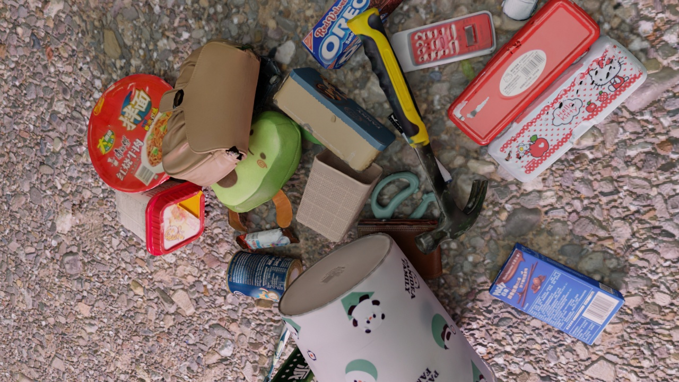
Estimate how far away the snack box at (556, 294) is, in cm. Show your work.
Endpoints: (502, 266), (610, 321)
Real span ≈ 17.3 cm
Apparent span = √((610 - 502)² + (321 - 266)²) = 121 px
Focal length ≈ 490 px
Depth = focal length · real span / apparent span = 490 · 17.3 / 121 = 70.1 cm
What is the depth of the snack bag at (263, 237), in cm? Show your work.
Endpoints: (237, 242), (294, 235)
Real span ≈ 9.7 cm
Apparent span = √((294 - 237)² + (242 - 235)²) = 57 px
Depth = focal length · real span / apparent span = 490 · 9.7 / 57 = 83.4 cm
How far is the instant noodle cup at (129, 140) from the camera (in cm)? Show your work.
Endpoints: (132, 74), (131, 192)
Real span ≈ 19.4 cm
Apparent span = √((132 - 131)² + (192 - 74)²) = 118 px
Depth = focal length · real span / apparent span = 490 · 19.4 / 118 = 80.6 cm
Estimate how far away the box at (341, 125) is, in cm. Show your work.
Endpoints: (285, 79), (378, 155)
Real span ≈ 17.2 cm
Apparent span = √((378 - 285)² + (155 - 79)²) = 120 px
Depth = focal length · real span / apparent span = 490 · 17.2 / 120 = 70.2 cm
